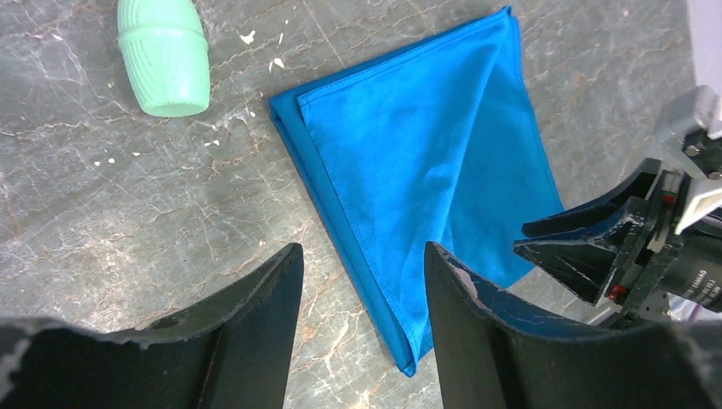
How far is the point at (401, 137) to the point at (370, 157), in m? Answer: approx. 0.033 metres
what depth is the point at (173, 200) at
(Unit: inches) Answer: approx. 9.2 inches
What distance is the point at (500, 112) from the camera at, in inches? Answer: approx. 13.6 inches
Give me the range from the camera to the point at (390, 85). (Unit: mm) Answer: approx. 292 millimetres
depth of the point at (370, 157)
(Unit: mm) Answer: approx. 289 millimetres
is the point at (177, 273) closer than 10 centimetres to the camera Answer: no
